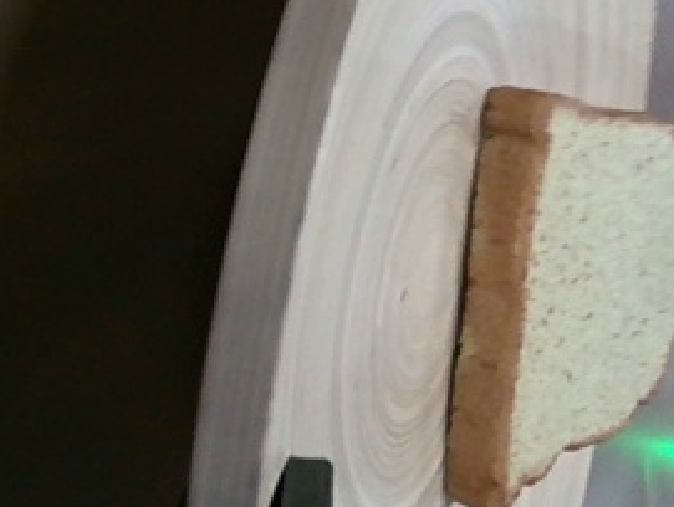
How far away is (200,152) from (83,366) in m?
0.044

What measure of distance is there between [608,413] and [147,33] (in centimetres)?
21.5

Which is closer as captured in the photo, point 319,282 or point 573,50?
point 319,282

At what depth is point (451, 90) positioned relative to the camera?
0.222 m

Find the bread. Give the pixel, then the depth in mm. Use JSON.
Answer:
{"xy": [585, 289], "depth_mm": 283}

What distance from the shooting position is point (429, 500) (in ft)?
0.828

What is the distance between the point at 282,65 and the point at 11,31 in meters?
0.043

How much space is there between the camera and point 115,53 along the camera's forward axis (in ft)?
0.493

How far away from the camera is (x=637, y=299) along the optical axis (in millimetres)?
318

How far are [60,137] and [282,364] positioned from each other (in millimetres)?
57

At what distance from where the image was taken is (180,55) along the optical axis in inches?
6.52

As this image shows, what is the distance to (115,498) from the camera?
174 millimetres

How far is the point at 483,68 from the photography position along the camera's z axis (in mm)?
238

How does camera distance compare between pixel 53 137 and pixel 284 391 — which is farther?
pixel 53 137

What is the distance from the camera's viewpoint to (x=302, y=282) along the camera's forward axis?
0.112 meters

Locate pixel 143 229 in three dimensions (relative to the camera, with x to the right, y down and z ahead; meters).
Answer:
(-0.033, -0.004, 0.166)

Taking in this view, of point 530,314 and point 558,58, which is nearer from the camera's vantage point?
point 530,314

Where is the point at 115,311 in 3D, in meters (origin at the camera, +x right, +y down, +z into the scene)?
(-0.037, 0.010, 0.163)

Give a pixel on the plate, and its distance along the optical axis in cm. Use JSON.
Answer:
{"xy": [511, 41], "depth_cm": 25.1}
